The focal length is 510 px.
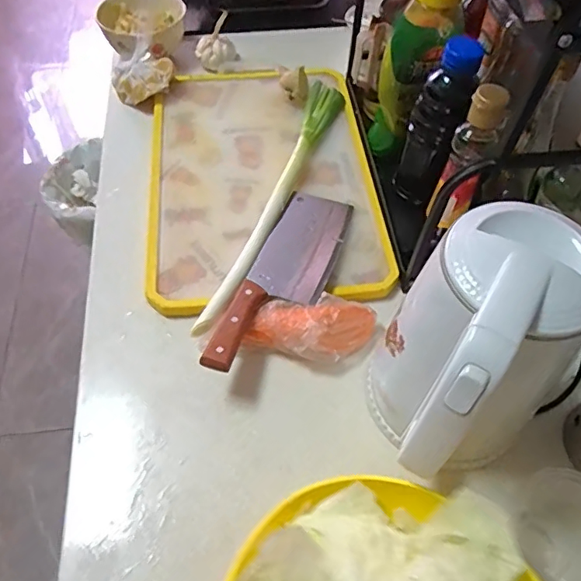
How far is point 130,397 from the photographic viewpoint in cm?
54.6

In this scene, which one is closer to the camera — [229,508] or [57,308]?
[229,508]

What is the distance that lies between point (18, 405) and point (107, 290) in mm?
1025

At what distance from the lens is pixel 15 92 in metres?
2.26

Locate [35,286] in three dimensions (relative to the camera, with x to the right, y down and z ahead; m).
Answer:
(-0.802, -0.013, 1.615)

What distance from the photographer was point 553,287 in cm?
33.6

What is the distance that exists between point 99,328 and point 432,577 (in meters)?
0.43

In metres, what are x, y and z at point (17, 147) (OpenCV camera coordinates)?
(-1.219, -0.636, 2.294)

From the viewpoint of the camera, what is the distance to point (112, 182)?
714 millimetres

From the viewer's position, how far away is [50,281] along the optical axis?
62.85 inches

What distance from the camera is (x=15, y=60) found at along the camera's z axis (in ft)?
7.43

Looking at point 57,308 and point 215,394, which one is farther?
point 57,308

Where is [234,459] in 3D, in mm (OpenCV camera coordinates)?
(-56, 167, 508)

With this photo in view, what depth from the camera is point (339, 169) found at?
698mm

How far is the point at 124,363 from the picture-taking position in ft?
1.87

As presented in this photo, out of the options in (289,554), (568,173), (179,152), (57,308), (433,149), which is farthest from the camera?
(57,308)

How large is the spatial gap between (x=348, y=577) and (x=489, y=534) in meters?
0.10

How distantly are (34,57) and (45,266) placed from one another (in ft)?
4.14

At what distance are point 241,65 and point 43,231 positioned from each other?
1095mm

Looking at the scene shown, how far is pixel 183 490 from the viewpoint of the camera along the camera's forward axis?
49.6 cm

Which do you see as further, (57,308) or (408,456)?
(57,308)

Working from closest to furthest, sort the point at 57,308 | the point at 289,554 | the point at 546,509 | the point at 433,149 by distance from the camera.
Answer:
the point at 289,554 < the point at 546,509 < the point at 433,149 < the point at 57,308

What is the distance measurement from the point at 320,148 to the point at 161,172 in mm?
230
